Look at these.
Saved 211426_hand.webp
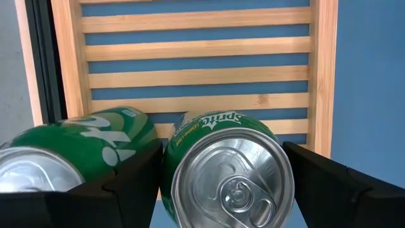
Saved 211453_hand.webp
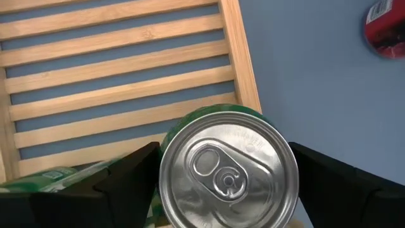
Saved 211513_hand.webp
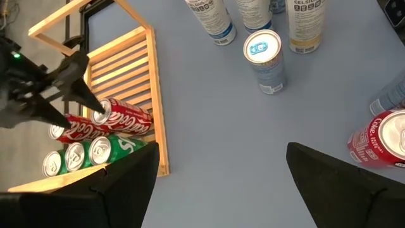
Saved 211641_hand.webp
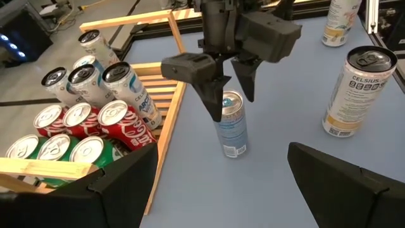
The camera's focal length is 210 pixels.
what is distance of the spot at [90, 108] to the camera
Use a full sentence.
From the viewpoint of this photo, the spot at [90, 108] is 13.8 inches away.
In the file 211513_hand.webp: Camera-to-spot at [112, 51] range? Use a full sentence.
The estimated depth of the spot at [112, 51] from the camera is 23.2 inches.
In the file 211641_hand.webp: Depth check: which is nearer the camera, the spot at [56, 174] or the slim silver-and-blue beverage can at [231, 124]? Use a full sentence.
Of the spot at [56, 174] and the slim silver-and-blue beverage can at [231, 124], the shallower in depth is the spot at [56, 174].
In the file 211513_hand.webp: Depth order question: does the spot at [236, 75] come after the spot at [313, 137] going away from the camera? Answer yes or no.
Yes
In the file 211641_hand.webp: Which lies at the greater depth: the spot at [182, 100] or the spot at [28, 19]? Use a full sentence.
Given the spot at [182, 100] and the spot at [28, 19], the farther one from the lens is the spot at [28, 19].
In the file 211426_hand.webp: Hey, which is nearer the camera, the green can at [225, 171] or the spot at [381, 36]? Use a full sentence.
Looking at the green can at [225, 171] and the spot at [381, 36], the camera sits closer to the green can at [225, 171].
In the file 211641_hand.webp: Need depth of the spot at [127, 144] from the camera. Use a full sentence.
As far as I can tell, the spot at [127, 144] is 13.9 inches from the camera.
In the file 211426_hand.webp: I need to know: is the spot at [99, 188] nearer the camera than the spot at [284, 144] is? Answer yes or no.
Yes
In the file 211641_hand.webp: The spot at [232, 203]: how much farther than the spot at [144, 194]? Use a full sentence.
With the spot at [144, 194] set to zero depth, the spot at [232, 203] sits at 9.4 inches.
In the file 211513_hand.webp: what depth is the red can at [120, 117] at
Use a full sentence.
The estimated depth of the red can at [120, 117] from the camera is 15.4 inches.
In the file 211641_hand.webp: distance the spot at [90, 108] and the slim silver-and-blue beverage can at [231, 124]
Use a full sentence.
The vector from the spot at [90, 108] to the slim silver-and-blue beverage can at [231, 124] has a length of 9.5 inches.
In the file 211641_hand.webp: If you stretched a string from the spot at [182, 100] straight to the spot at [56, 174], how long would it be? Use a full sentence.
The spot at [182, 100] and the spot at [56, 174] sit about 12.4 inches from each other.
